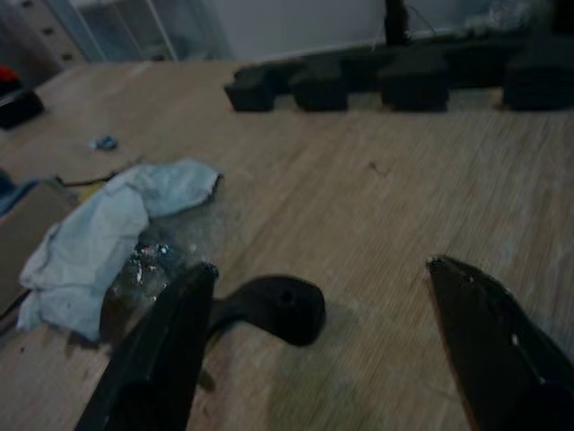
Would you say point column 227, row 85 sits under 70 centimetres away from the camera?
yes
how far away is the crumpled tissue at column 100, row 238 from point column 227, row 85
18.1 centimetres
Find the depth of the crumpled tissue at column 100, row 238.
19.9 centimetres
